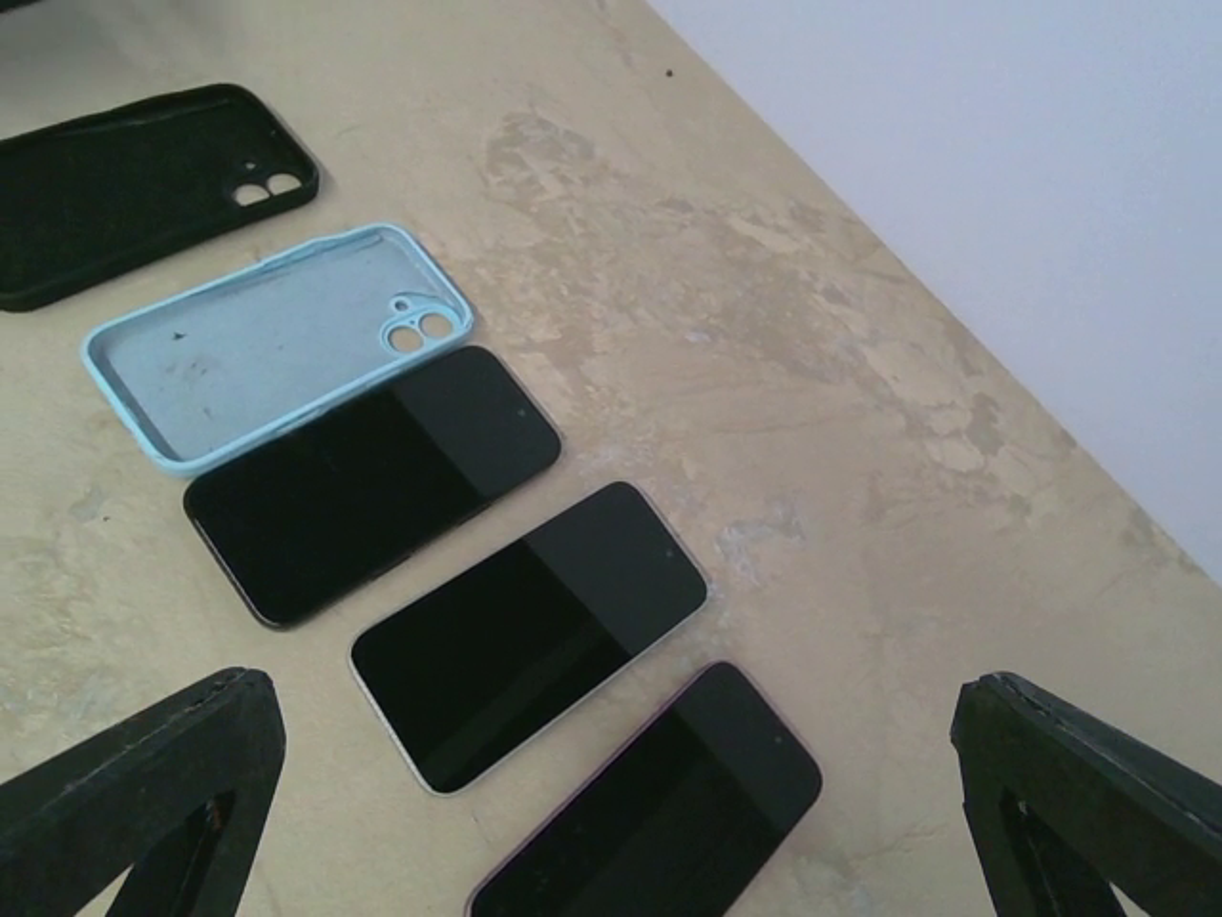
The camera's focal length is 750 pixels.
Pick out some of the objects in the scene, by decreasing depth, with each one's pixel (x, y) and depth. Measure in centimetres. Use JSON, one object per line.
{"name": "black phone case", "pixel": [86, 201], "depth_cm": 32.5}
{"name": "light blue phone case", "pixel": [203, 377], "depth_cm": 31.0}
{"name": "black smartphone", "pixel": [319, 511], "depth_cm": 29.7}
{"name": "black smartphone", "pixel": [489, 658], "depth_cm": 29.4}
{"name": "black smartphone", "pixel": [682, 820], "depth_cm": 29.1}

